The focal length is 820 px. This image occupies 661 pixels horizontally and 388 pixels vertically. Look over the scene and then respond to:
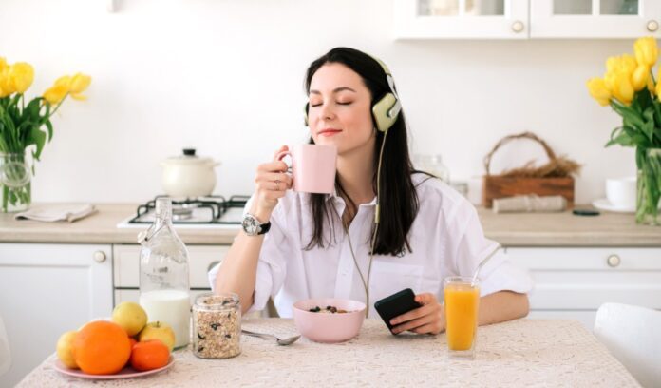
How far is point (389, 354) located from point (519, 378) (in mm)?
227

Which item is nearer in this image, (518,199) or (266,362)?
(266,362)

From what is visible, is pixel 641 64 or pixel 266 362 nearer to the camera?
pixel 266 362

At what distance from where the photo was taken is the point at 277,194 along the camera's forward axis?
5.48ft

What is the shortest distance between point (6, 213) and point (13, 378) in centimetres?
58

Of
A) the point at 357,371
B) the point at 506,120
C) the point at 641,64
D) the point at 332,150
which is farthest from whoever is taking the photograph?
the point at 506,120

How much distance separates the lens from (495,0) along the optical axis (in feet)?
9.36

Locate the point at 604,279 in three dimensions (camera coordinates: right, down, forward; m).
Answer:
(0.87, 0.27, 2.62)

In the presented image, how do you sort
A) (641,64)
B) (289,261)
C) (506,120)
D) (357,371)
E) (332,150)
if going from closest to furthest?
(357,371)
(332,150)
(289,261)
(641,64)
(506,120)

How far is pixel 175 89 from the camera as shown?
10.4ft

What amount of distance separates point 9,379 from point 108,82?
116cm

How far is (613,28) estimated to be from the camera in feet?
9.36

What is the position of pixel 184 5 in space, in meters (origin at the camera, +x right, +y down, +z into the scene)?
(-0.56, -0.72, 3.14)

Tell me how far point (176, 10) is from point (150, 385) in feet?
7.12

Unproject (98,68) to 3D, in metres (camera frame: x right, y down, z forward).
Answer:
(-0.90, -0.48, 3.17)

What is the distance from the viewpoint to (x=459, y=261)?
1.92 m

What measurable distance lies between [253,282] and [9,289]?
1.25 metres

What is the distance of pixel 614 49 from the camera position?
3.16 metres

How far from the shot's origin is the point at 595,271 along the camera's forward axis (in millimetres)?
2611

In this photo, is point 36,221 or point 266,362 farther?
point 36,221

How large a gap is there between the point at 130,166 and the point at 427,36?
4.11ft

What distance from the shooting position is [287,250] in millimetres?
1924

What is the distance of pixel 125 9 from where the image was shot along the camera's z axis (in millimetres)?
3146
